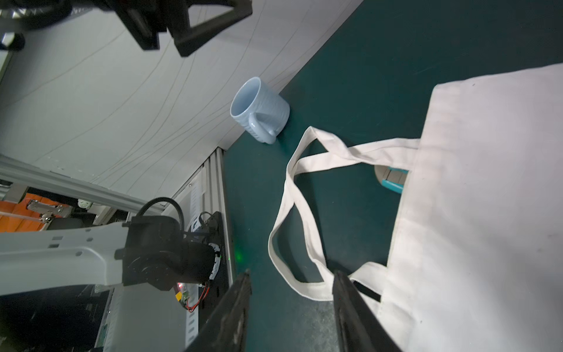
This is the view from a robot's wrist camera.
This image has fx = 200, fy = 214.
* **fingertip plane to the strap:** 16.7 cm
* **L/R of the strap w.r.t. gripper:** Right
